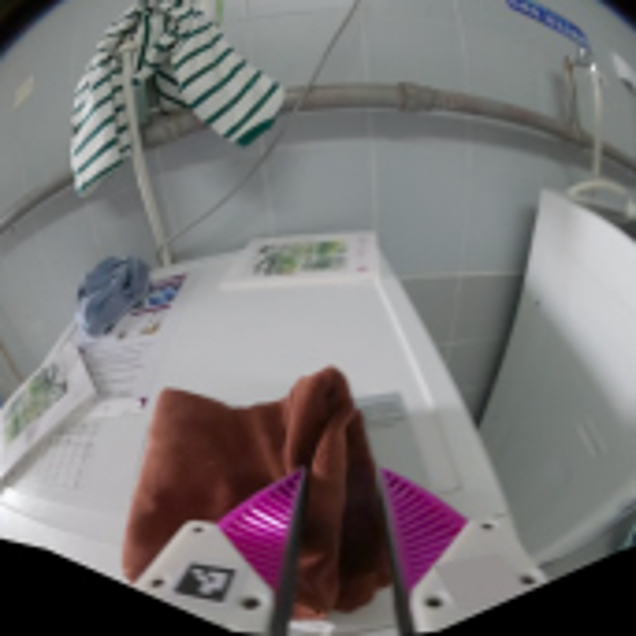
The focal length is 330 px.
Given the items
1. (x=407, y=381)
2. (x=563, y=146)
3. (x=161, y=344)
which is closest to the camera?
(x=407, y=381)

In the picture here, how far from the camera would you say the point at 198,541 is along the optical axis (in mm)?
81

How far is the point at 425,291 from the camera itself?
0.715 metres

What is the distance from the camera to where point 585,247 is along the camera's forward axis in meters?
0.387

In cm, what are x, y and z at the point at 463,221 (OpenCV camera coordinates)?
(30.4, -21.3, 62.5)

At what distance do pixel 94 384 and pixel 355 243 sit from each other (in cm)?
45.7

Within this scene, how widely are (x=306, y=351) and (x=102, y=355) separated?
303 millimetres

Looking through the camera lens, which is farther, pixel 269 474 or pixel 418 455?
pixel 418 455

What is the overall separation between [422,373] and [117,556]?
1.060ft

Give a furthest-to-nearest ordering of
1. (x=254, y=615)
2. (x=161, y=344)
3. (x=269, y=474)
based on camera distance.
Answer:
(x=161, y=344) > (x=269, y=474) > (x=254, y=615)

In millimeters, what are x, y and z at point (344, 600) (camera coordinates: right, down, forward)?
(12, 160, 132)

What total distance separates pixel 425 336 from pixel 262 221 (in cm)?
40.9

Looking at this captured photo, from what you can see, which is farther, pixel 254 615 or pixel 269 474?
pixel 269 474

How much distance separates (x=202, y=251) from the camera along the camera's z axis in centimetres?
63.1

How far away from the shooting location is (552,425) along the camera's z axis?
0.498m

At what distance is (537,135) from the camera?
1.648 feet

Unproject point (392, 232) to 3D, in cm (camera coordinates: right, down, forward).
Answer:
(14.9, -17.6, 63.6)

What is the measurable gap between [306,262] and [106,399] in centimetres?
35.3

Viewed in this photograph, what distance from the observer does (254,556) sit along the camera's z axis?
0.077 meters

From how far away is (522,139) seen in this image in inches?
20.17

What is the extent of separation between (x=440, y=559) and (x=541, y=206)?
666 millimetres

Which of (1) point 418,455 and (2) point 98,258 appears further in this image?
(2) point 98,258

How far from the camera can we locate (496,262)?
0.677 metres
